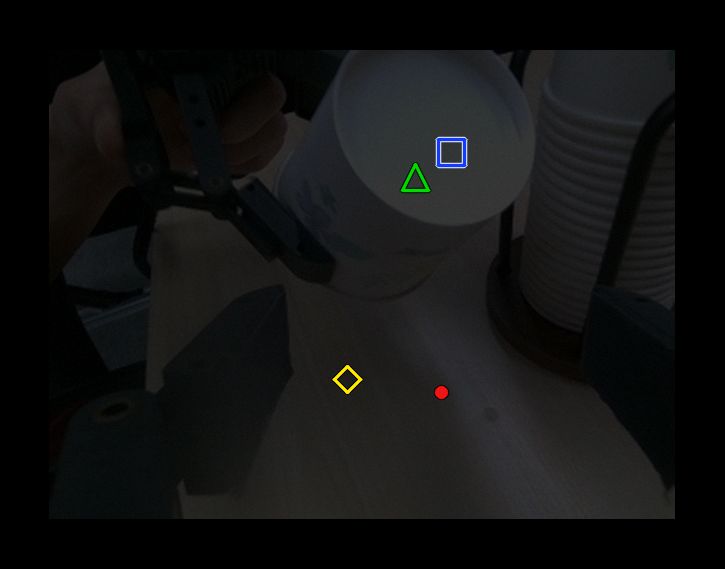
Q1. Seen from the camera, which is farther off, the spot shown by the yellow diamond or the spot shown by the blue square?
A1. the spot shown by the yellow diamond

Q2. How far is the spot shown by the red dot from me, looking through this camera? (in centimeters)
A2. 19.5 centimetres

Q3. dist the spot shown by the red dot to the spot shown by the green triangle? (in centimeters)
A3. 12.2 centimetres

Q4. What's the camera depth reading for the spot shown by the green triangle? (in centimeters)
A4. 10.3 centimetres

